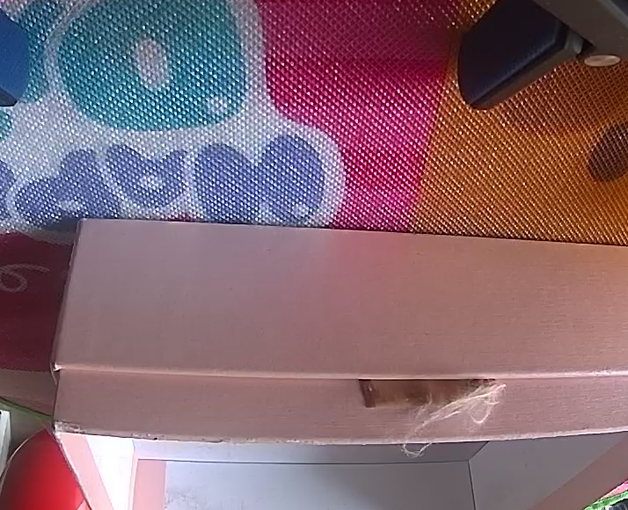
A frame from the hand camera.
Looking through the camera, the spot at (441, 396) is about 6.6 in away.
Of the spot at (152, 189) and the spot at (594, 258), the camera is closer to the spot at (152, 189).
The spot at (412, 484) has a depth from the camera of 13.7 in.
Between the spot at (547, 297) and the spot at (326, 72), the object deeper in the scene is the spot at (547, 297).
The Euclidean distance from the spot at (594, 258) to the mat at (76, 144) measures 6.6 in.
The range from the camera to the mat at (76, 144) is 6.4 in.
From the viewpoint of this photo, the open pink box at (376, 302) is 7.2 in away.
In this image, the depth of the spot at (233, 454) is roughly 13.1 in.
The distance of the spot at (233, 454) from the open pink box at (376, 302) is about 7.3 in.
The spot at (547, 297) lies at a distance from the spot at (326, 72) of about 3.9 in.
